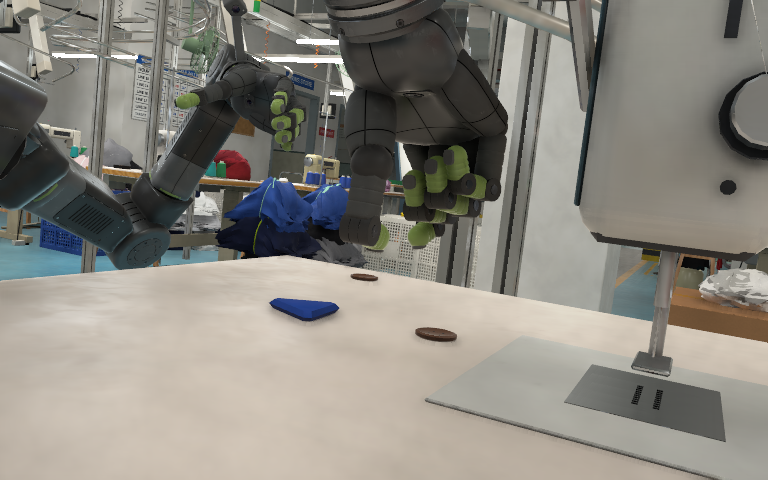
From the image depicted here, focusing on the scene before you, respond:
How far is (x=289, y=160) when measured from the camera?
37.740 ft

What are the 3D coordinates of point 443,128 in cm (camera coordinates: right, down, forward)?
(3.5, -6.5, 37.9)

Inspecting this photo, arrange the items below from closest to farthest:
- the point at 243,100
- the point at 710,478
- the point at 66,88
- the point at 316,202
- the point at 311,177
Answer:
the point at 710,478 < the point at 243,100 < the point at 316,202 < the point at 311,177 < the point at 66,88

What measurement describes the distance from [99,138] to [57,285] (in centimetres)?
293.4

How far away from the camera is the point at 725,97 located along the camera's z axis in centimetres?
26.8

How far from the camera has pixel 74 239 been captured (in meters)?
5.221

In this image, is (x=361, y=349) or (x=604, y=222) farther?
(x=361, y=349)

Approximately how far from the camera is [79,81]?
756.6 centimetres

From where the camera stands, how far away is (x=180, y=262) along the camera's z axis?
213.84 inches

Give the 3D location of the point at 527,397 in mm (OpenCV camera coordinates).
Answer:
(70, 77, 314)

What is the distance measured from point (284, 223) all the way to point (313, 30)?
2.476m

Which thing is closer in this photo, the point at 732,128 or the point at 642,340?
the point at 732,128

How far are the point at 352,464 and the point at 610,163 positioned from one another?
17.6cm

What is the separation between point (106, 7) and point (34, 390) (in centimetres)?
323.2

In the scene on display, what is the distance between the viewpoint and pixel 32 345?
0.314 m

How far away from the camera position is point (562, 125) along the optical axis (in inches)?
117.30

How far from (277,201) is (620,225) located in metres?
3.517

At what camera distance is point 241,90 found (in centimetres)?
77.2

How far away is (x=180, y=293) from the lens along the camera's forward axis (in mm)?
475

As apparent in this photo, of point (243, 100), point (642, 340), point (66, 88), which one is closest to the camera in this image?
point (642, 340)

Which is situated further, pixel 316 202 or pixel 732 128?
pixel 316 202

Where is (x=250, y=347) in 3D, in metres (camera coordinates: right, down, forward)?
(-0.073, 0.059, 0.354)

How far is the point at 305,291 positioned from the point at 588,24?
0.326m
